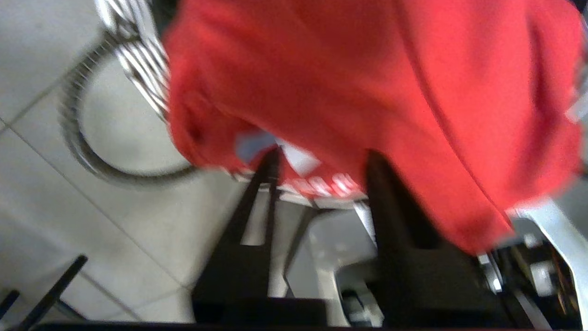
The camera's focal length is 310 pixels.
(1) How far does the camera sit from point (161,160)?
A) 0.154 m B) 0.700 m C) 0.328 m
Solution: B)
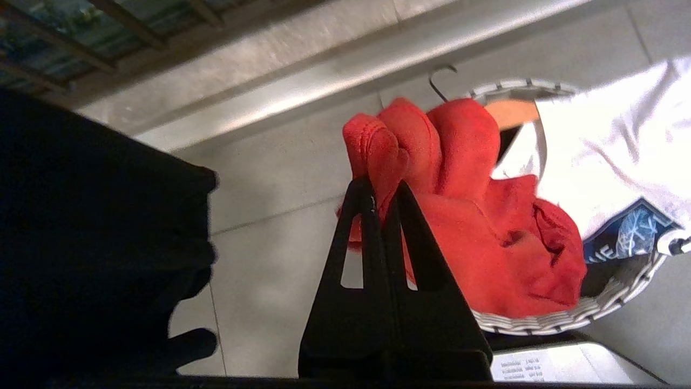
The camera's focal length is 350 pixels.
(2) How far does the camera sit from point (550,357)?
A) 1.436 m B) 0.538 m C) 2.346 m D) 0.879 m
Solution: B)
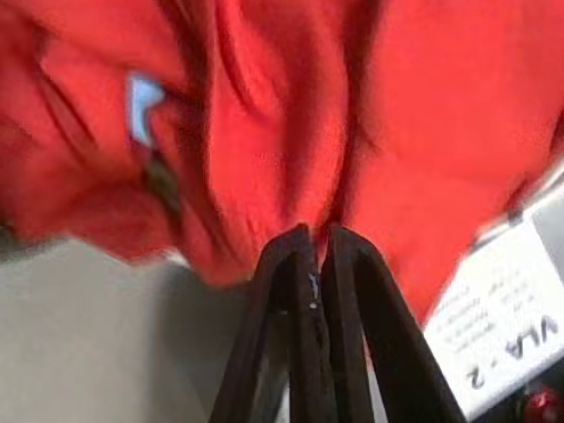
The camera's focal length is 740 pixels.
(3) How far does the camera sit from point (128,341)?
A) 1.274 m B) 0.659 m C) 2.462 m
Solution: B)
